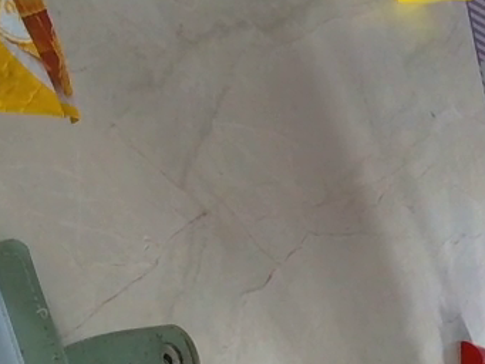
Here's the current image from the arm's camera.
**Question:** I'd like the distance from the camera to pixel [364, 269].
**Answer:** 36.3 centimetres

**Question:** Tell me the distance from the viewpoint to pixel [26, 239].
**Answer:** 20.0 centimetres

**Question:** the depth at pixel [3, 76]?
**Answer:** 15.0 centimetres

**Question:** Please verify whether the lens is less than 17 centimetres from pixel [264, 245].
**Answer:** No

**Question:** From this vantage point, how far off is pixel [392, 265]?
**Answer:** 39.2 centimetres

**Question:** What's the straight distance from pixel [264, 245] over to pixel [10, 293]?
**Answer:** 13.5 centimetres

